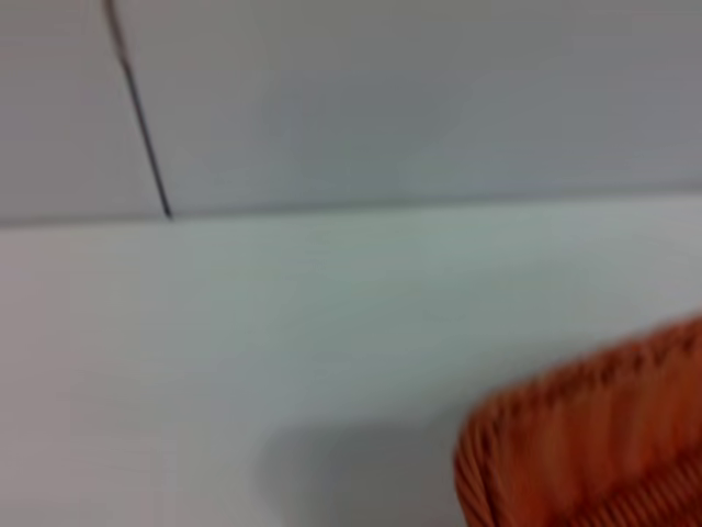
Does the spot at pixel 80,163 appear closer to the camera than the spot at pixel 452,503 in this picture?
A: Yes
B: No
B: No

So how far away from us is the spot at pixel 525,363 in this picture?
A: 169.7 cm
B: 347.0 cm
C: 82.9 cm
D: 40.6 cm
D: 40.6 cm

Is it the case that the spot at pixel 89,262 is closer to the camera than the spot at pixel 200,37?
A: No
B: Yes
A: No

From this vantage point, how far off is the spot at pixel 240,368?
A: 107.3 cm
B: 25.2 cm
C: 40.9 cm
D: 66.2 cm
C: 40.9 cm

